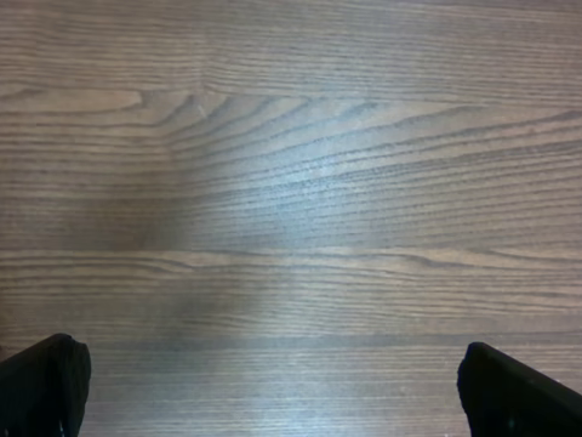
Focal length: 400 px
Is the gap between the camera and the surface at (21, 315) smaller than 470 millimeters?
Yep
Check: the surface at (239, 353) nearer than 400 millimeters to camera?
Yep
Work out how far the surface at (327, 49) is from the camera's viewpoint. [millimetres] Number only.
316
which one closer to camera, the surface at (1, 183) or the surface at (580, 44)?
surface at (1, 183)
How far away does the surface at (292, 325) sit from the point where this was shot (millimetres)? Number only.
319
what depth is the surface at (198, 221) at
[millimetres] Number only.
305
